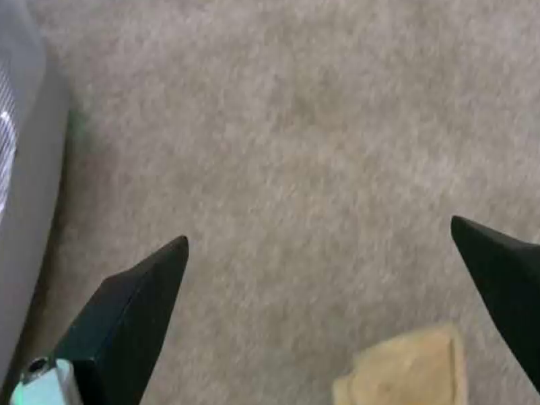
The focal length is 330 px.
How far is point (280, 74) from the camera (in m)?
0.31
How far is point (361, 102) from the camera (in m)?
0.29
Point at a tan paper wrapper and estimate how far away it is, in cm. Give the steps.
Location: (403, 385)
Opposite edges: (332, 390), (466, 377)
Size in the image = sqrt((466 - 332)^2 + (390 - 377)^2) = 135 px
True size: about 7.5 cm
Distance = focal length * true size / size in the image = 330 * 7.5 / 135 = 18.3 cm
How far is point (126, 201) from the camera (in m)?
0.27
